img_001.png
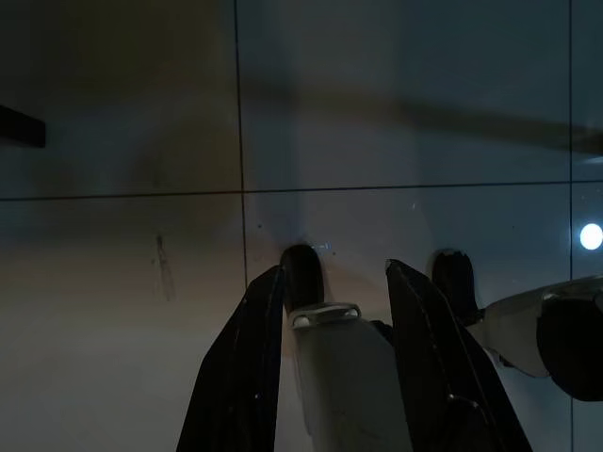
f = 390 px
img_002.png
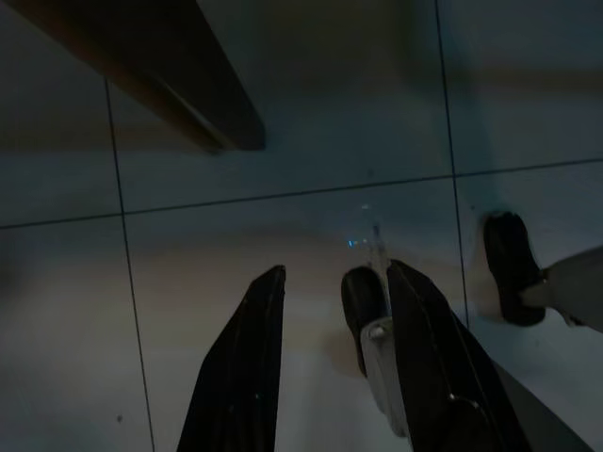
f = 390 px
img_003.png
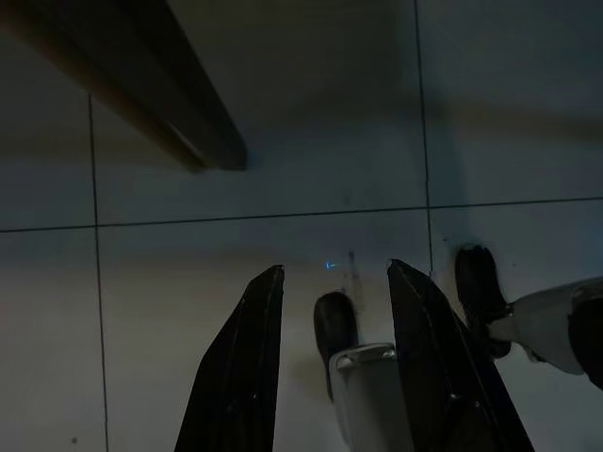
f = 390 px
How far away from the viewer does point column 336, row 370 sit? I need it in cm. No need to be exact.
32
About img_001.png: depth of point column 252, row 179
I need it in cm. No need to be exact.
65
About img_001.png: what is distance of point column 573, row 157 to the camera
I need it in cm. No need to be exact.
72
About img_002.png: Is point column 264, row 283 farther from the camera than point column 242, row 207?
No
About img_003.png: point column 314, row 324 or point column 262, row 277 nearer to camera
point column 262, row 277
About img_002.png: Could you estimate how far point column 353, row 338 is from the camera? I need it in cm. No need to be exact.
65
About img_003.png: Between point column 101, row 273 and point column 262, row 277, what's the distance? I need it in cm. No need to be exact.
64
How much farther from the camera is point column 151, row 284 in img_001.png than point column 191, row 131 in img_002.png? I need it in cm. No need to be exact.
10
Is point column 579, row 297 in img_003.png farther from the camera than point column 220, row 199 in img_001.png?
No
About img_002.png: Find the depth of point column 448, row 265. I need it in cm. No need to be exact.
65
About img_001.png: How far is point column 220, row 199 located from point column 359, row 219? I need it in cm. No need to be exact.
24
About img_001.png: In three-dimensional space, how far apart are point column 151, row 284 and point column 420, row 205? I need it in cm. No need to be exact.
48
